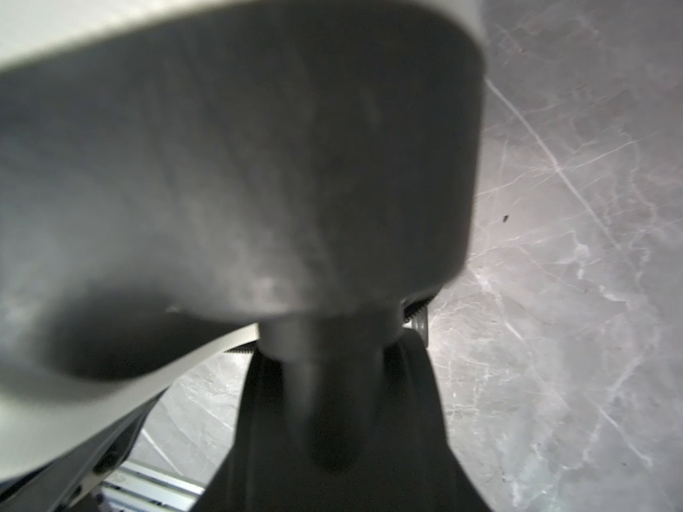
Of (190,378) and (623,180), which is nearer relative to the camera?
(623,180)

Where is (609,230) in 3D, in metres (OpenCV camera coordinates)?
(0.205, -0.019, 0.225)

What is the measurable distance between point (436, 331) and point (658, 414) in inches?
7.21

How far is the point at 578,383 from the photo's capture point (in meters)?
0.25

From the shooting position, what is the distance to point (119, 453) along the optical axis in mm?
157

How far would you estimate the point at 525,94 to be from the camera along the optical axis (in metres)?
0.22

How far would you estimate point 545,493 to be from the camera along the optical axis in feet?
0.89

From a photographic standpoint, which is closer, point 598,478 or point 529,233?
point 529,233

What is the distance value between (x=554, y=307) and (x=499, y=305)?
0.137 feet

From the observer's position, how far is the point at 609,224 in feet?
0.73

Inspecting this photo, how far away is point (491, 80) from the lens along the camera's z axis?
0.22 metres

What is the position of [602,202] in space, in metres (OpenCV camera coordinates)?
(0.197, -0.038, 0.222)

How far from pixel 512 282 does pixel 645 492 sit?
20.6 centimetres

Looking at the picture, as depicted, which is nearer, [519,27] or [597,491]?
[519,27]

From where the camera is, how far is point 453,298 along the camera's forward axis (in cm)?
25.6

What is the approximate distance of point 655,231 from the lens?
0.22 meters

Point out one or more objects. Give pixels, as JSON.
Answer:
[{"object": "black wheel housing", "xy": [195, 177]}]

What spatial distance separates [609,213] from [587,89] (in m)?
0.09
